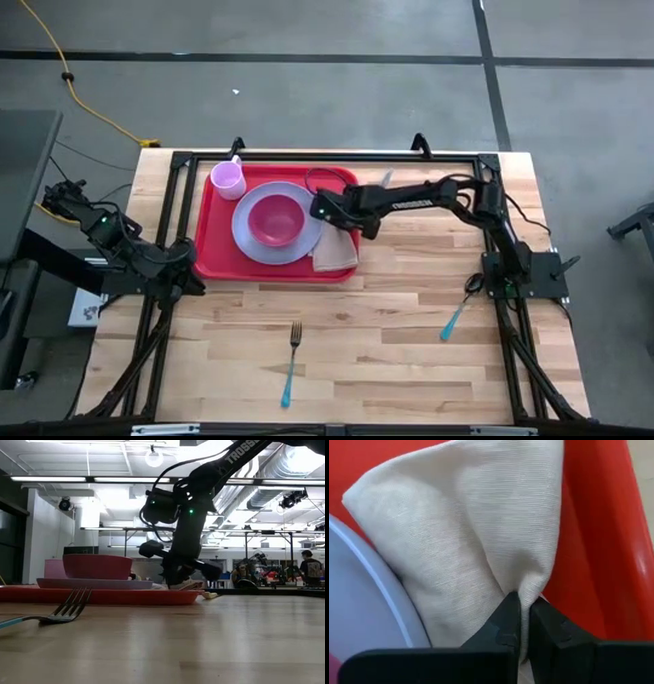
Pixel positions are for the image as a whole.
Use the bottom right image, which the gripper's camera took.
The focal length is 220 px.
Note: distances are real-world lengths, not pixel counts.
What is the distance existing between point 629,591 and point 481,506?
75 millimetres

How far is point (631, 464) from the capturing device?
0.087 metres

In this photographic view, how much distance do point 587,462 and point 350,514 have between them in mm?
134

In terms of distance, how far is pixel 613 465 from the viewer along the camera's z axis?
0.089 m

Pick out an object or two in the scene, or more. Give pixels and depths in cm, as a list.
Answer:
- napkin (524,591): 9.6 cm

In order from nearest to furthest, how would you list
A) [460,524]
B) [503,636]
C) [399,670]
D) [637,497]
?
[399,670], [503,636], [637,497], [460,524]

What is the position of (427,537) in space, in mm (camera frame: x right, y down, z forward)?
(-33, -13, 117)

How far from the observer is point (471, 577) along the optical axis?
0.378 feet

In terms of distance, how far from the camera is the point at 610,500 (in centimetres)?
9.1

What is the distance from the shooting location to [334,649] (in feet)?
0.485

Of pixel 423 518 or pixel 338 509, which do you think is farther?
pixel 338 509

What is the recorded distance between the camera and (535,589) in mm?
94

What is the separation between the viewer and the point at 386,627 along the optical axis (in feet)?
0.435

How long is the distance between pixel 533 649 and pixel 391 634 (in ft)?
0.298

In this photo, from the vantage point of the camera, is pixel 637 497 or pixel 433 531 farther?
pixel 433 531

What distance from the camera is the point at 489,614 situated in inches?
4.48

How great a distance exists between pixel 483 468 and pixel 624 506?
2.48 inches

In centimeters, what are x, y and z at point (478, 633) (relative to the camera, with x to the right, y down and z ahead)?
(-0.4, 2.1, 6.4)
